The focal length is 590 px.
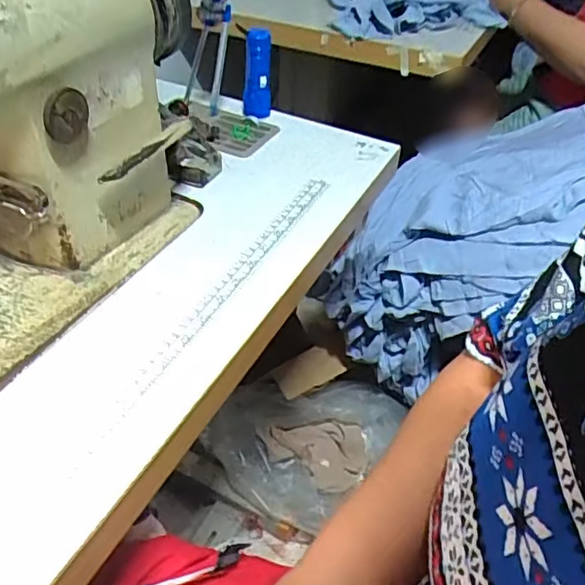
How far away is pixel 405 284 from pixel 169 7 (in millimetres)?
526

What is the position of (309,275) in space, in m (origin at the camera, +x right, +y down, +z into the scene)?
(0.015, -0.015, 0.517)

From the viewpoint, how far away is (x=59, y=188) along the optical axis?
435 millimetres

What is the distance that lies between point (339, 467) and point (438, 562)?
84.8cm

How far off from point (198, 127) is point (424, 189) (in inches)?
16.45

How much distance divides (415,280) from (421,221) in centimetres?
8.6

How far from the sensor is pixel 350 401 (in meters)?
1.118

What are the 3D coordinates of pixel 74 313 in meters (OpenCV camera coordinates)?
(-0.165, 0.016, 0.450)

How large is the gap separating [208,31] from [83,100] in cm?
27.6

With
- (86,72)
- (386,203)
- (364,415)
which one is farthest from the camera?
(364,415)

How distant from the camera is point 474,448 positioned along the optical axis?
0.252m

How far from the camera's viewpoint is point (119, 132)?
18.78 inches

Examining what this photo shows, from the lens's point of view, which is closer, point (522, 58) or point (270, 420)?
point (270, 420)

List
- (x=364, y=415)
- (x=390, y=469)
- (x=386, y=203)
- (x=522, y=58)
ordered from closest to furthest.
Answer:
1. (x=390, y=469)
2. (x=386, y=203)
3. (x=364, y=415)
4. (x=522, y=58)

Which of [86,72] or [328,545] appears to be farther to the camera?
[86,72]

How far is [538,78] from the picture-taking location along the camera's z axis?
1053 mm

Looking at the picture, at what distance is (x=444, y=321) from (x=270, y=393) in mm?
392

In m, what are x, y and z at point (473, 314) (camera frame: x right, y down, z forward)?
(0.249, 0.030, 0.818)

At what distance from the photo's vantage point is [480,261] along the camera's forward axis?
79.1cm

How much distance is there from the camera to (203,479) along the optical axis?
1074 mm

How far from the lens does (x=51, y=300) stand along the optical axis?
0.457 meters

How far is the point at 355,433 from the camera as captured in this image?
1103mm

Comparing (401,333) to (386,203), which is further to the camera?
(401,333)
